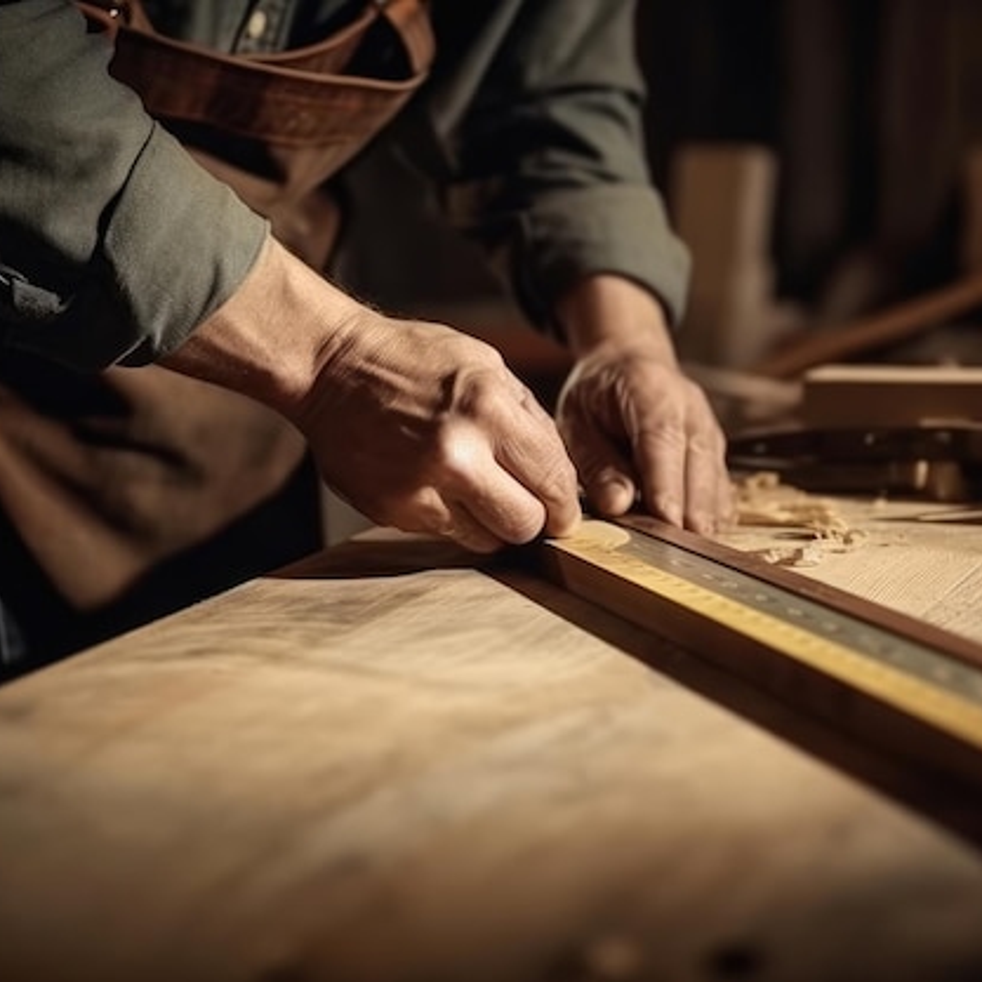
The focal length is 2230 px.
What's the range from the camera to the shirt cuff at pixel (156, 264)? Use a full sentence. Judging by eye, the shirt cuff at pixel (156, 264) is 1111 millimetres from the camera.
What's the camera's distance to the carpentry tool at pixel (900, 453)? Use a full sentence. The range from the camera to the carpentry tool at pixel (900, 453) is 1389 millimetres.
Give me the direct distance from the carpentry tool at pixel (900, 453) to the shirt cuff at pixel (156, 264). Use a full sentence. Going straight from the carpentry tool at pixel (900, 453) to the shirt cuff at pixel (156, 264) covers 507 millimetres.
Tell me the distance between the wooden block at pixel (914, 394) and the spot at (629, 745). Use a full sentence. The straight-line distance between the wooden block at pixel (914, 394) and the spot at (629, 745) is 638 millimetres.
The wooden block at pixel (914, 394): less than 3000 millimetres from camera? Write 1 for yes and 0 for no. 1
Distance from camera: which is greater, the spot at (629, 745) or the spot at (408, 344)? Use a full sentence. Given the spot at (629, 745) and the spot at (408, 344), the farther one from the lens is the spot at (408, 344).
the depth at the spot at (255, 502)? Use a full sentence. The image puts the spot at (255, 502) at a depth of 1546 millimetres.
